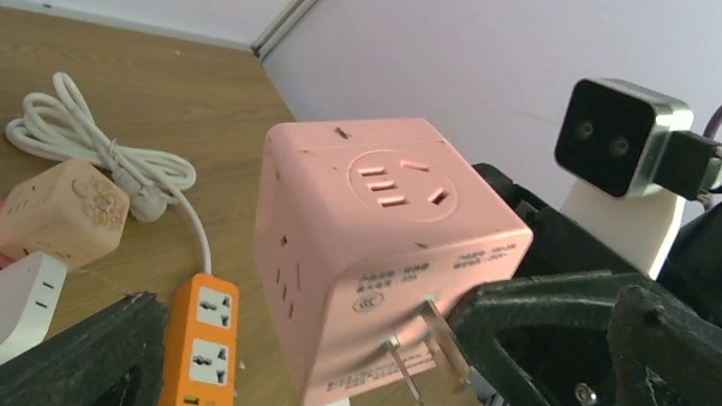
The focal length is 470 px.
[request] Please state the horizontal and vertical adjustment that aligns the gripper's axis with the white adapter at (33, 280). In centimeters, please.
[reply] 19.8 cm left; 10.8 cm down.
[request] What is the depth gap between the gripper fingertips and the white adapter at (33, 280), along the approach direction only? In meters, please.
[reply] Approx. 0.135 m.
